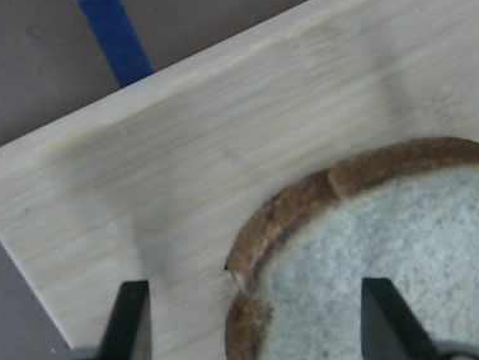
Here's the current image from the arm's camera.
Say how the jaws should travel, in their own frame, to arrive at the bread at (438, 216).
Right: 5.1cm, up: 2.4cm and forward: 0.5cm
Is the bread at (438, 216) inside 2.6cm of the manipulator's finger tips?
No
